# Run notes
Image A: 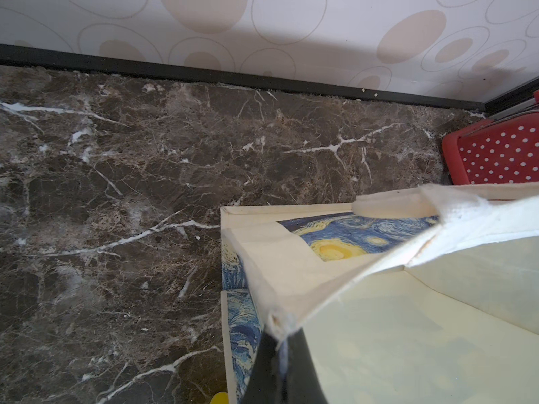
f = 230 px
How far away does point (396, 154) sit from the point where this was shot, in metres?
0.45

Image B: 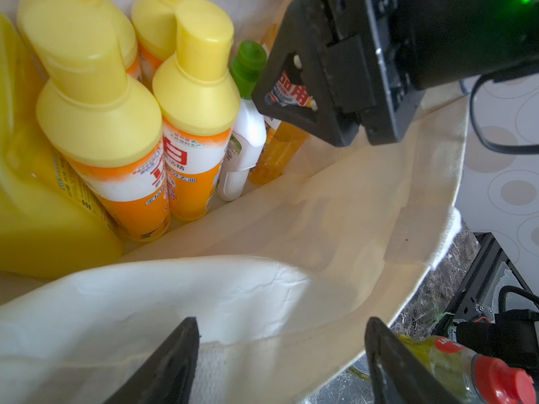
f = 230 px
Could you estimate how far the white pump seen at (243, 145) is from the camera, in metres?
0.22

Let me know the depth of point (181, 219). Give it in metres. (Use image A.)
0.32

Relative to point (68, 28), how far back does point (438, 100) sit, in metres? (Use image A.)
0.23

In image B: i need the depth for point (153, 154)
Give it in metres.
0.14

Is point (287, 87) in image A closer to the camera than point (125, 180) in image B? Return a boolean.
False

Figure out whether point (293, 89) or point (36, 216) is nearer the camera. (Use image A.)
point (36, 216)

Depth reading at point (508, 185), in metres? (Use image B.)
0.50

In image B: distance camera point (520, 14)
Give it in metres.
0.07

